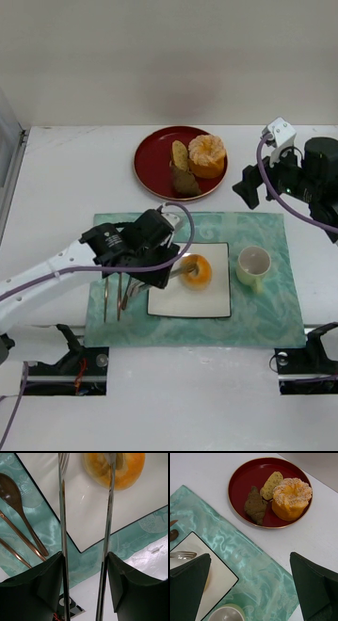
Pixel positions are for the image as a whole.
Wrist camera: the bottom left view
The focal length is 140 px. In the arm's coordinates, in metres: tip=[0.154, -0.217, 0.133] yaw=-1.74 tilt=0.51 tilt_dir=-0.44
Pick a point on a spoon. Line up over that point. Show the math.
Spoon: at (7, 486)
Spot straight below the gripper: (77, 524)
Offset right in the image: about -0.105 m
Offset up in the image: about 0.067 m
Image right, in the arm's axes = (cos(yaw), sin(yaw)) = (cos(-1.74), sin(-1.74)) = (-0.168, -0.986)
Image up, in the arm's axes = (-sin(yaw), cos(yaw)) = (0.986, -0.168)
Move = offset right * image right + offset up * image up = -0.105 * (-0.168, -0.986) + 0.067 * (0.986, -0.168) = (0.084, 0.092) m
Goal = tip + move = (0.154, -0.217) + (0.084, 0.092) = (0.238, -0.125) m
Distance to move = sqrt(0.084^2 + 0.092^2) = 0.125 m
Already lined up (within 0.02 m)? 0.125 >= 0.02, so no
